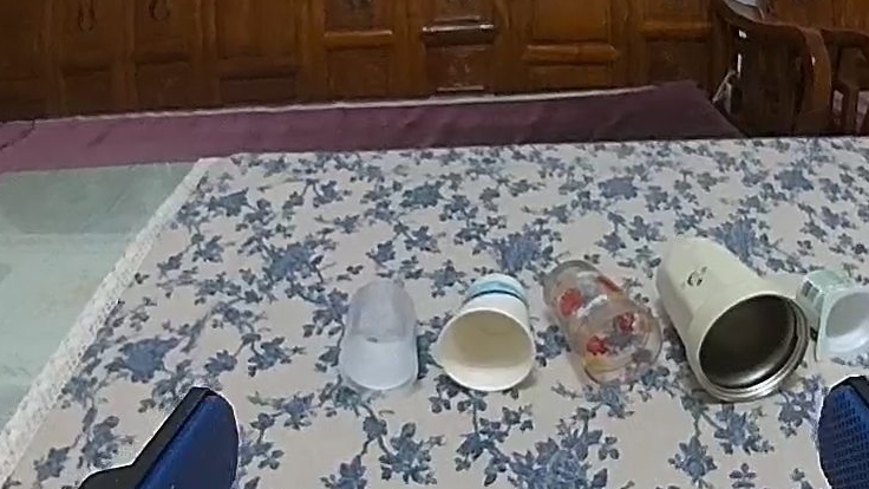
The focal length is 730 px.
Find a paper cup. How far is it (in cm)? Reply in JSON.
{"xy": [488, 350], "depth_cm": 53.1}
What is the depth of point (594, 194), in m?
0.861
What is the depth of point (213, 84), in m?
1.582
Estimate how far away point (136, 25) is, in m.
1.547
